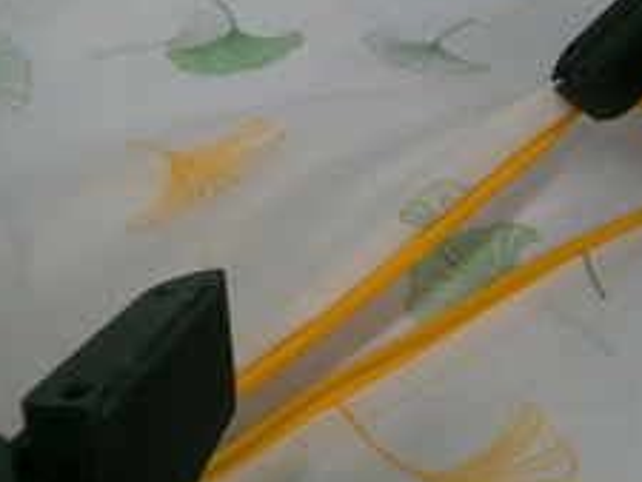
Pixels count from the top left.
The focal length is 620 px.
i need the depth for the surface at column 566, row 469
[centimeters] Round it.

13

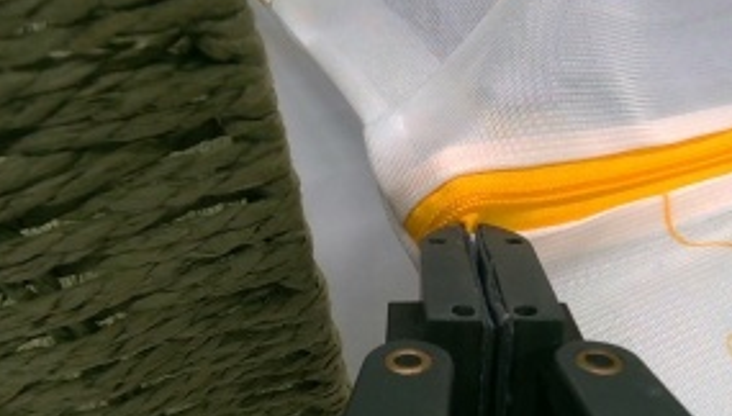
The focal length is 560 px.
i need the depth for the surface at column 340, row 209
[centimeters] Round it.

19

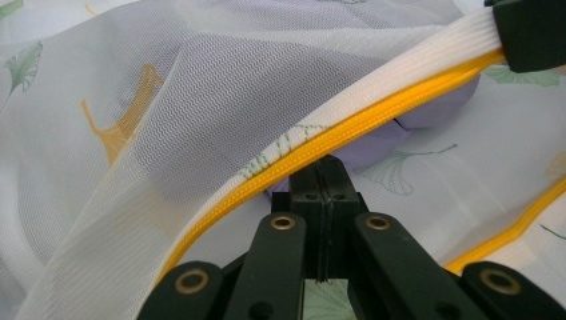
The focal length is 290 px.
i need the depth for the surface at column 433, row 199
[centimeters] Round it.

15

